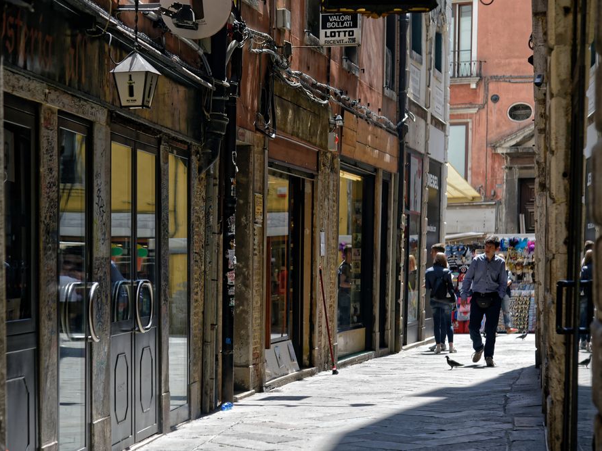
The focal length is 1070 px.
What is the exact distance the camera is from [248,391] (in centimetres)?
1167

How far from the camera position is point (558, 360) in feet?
24.5

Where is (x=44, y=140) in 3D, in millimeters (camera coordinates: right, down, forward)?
(-1627, -541, 6781)

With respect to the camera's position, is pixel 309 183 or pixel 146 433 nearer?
pixel 146 433

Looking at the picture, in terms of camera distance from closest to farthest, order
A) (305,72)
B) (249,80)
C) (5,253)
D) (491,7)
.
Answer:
(5,253) → (249,80) → (305,72) → (491,7)

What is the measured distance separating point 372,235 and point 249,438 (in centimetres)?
893

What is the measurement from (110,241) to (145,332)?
1.07 metres

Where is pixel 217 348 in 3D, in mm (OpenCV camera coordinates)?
(-822, 1217, 10584)

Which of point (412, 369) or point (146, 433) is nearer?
point (146, 433)

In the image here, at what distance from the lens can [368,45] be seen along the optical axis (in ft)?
55.5

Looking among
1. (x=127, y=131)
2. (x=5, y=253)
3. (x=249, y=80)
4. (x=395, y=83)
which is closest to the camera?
(x=5, y=253)

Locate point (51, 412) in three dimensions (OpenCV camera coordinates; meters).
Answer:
(-1.60, 1.20, 6.89)

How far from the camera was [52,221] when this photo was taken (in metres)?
6.91

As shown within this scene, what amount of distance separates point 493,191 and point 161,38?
1078 inches

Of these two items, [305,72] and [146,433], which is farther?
[305,72]

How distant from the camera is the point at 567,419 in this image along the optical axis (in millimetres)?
6247

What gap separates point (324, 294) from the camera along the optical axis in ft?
48.3

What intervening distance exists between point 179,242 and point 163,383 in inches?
51.3

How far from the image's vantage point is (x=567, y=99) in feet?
23.6

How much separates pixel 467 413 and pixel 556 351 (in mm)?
2721

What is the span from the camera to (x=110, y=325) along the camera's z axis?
26.2 ft

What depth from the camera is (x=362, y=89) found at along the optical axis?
1678 cm

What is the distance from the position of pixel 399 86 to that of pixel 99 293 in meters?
11.9
